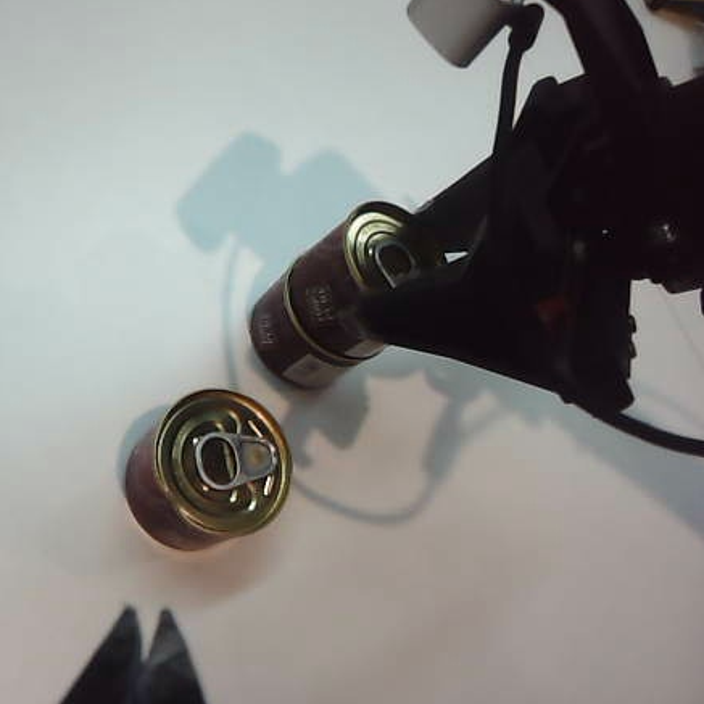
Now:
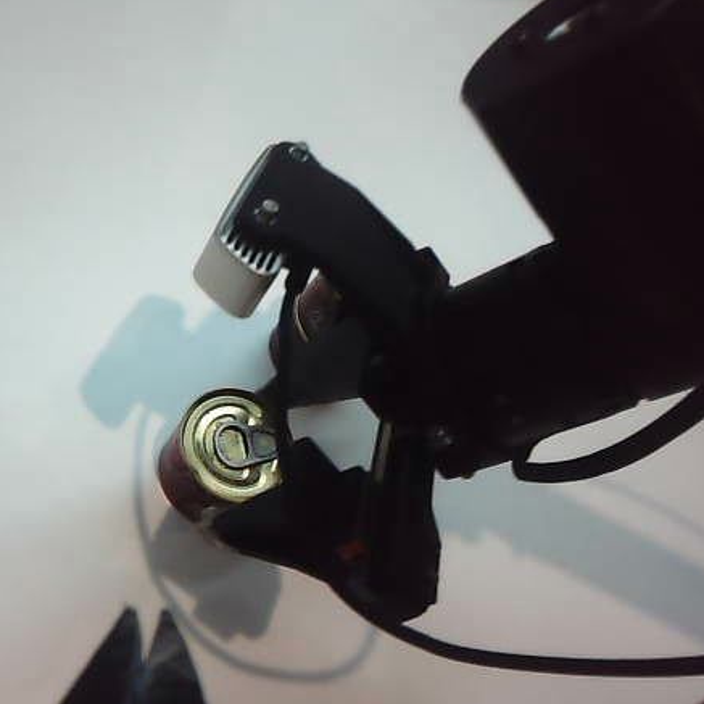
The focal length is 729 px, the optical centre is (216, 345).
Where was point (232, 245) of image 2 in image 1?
moved
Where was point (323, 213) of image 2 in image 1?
moved
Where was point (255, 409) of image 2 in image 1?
moved
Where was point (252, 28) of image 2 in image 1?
out of view
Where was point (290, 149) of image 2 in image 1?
moved
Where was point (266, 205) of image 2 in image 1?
moved
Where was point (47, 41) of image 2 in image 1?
out of view
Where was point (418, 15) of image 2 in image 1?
out of view
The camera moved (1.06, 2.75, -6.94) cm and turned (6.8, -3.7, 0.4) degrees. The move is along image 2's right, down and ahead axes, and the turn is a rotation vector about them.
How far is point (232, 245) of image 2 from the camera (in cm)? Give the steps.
Same point in image 1: it moved, so can't triangulate
Depth ≈ 22.8 cm
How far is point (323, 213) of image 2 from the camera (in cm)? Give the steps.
Same point in image 1: it moved, so can't triangulate
Depth ≈ 23.7 cm
